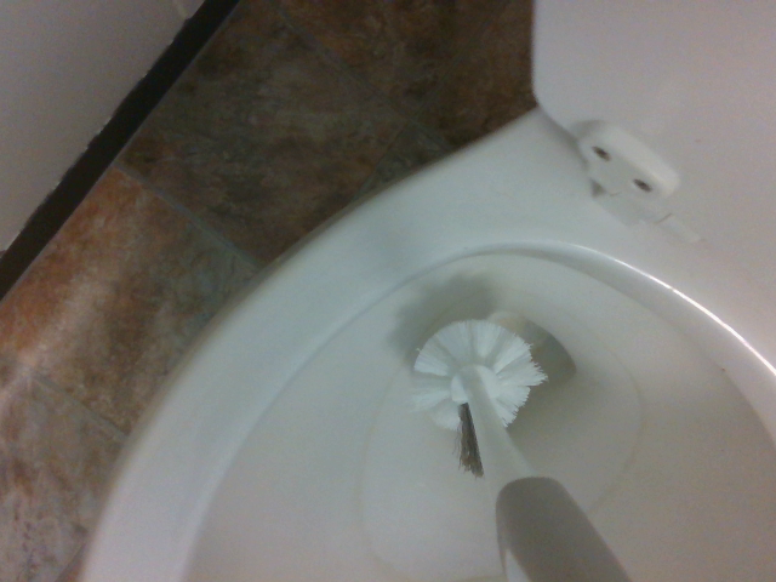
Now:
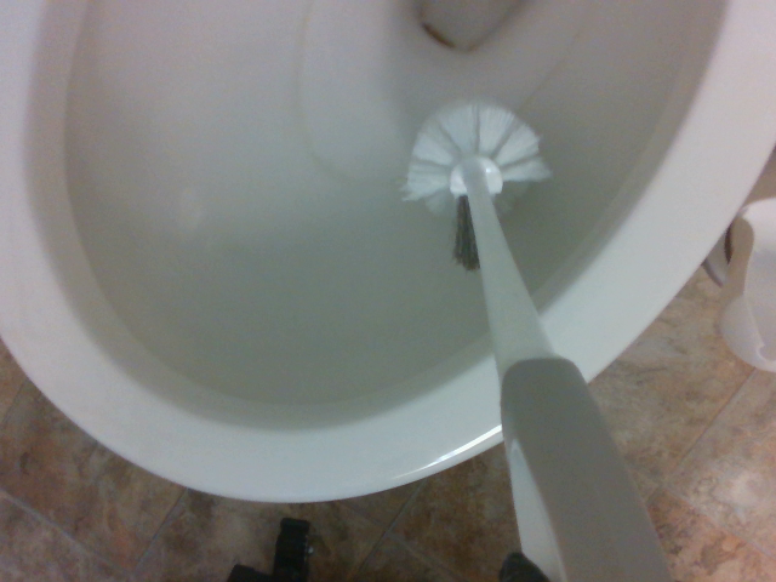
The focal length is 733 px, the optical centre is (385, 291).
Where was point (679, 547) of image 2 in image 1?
out of view
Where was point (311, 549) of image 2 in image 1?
out of view
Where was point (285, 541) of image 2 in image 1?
out of view
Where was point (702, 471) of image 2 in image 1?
out of view
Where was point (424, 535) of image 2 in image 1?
out of view
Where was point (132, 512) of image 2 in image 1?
out of view
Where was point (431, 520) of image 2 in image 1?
out of view
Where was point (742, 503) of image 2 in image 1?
out of view
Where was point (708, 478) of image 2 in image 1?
out of view
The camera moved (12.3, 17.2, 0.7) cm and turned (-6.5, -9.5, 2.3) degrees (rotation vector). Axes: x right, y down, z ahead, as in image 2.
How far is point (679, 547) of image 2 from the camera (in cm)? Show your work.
Same point in image 1: out of view, so can't triangulate
Depth ~ 74.9 cm
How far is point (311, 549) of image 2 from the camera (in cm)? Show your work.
Same point in image 1: out of view, so can't triangulate
Depth ~ 76.7 cm
